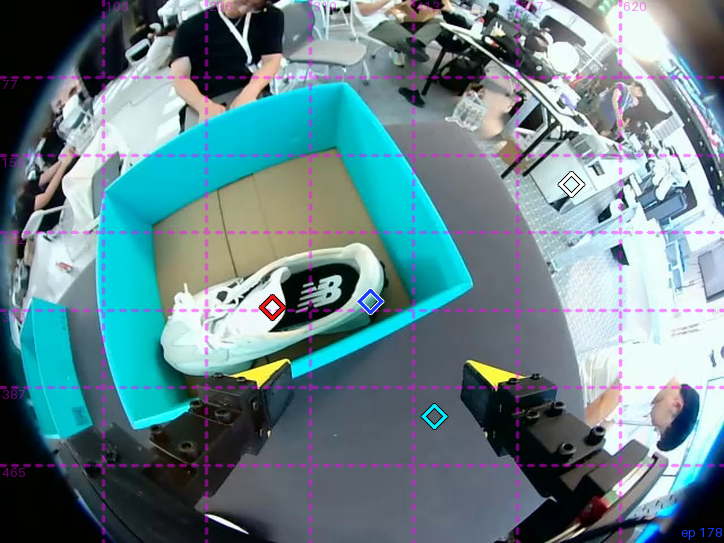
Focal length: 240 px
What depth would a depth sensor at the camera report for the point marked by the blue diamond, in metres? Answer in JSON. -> {"answer_m": 0.23}
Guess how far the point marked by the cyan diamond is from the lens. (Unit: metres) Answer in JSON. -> {"answer_m": 0.30}
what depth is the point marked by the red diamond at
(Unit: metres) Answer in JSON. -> {"answer_m": 0.18}
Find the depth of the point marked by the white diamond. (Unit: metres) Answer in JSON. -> {"answer_m": 1.29}
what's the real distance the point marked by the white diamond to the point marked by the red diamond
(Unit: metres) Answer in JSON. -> {"answer_m": 2.08}
